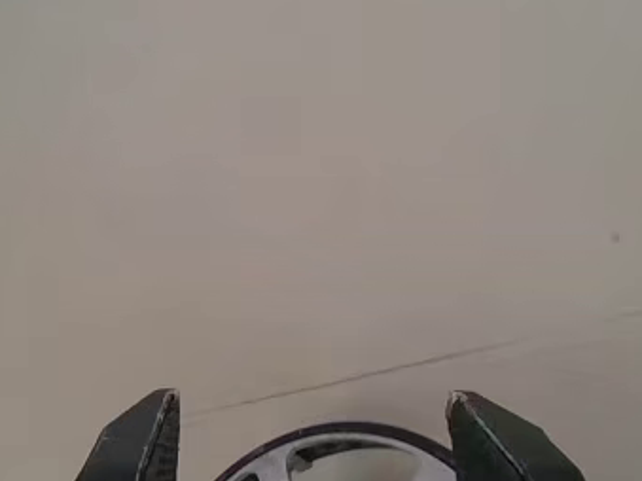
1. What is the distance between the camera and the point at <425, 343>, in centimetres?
16.3 centimetres
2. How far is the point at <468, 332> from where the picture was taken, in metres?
0.158 metres
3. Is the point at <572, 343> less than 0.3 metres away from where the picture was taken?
yes
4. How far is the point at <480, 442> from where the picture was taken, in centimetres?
9.1 centimetres
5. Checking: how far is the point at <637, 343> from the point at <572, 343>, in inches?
0.4 inches
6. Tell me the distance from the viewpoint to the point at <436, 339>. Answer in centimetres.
16.1 centimetres
